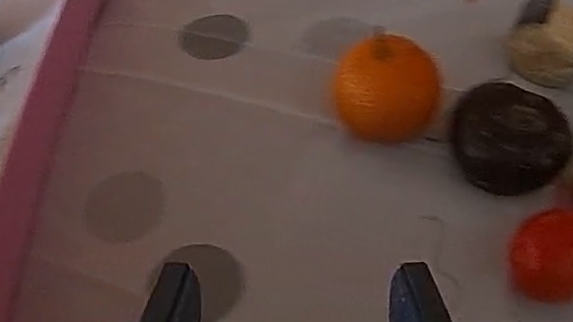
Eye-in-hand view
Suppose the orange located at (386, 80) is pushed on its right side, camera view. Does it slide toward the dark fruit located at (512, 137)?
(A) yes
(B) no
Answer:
(B)
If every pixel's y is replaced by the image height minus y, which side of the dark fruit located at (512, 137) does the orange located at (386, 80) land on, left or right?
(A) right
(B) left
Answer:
(B)
